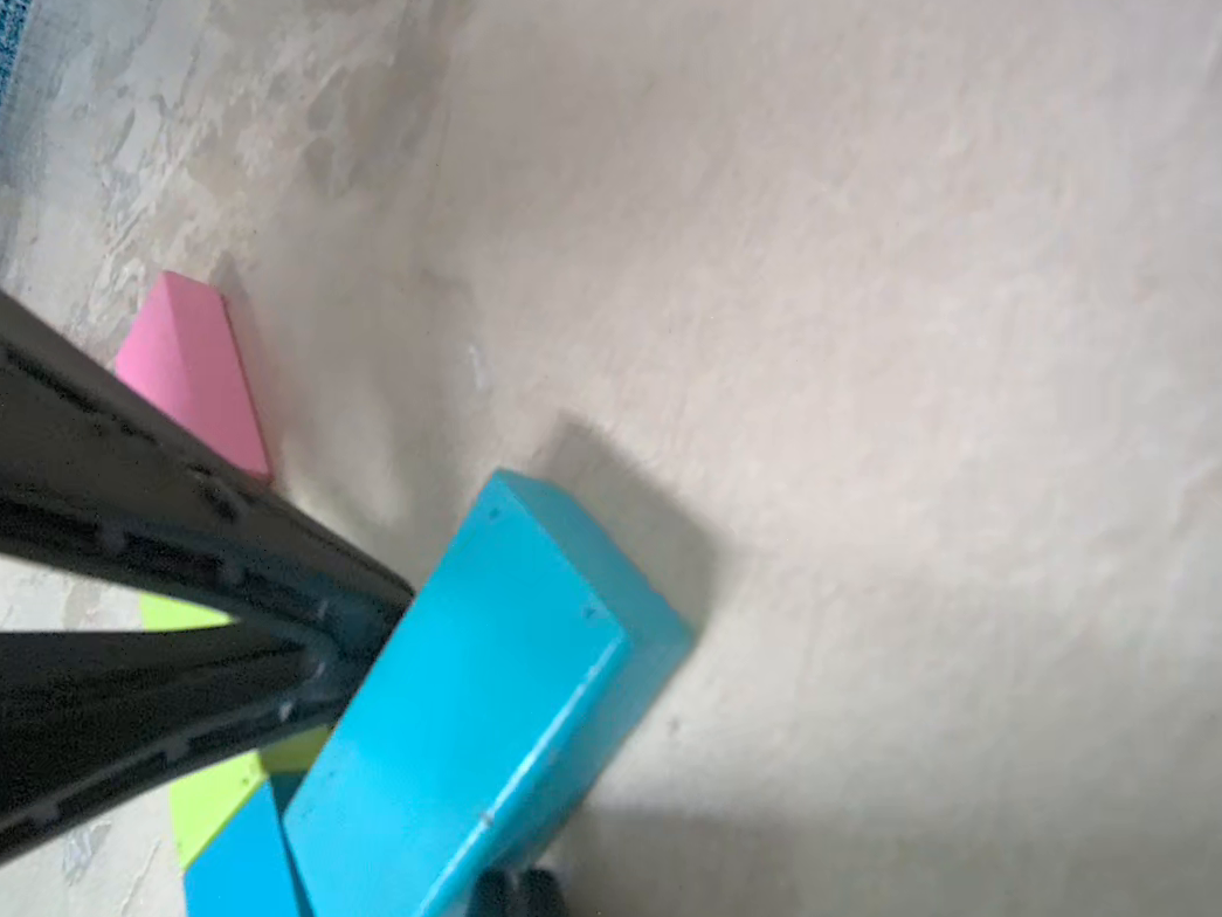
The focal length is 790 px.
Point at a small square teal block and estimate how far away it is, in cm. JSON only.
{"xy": [536, 650], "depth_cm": 8.9}
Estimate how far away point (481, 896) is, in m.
0.089
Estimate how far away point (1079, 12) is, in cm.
7.8
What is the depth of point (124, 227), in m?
0.258
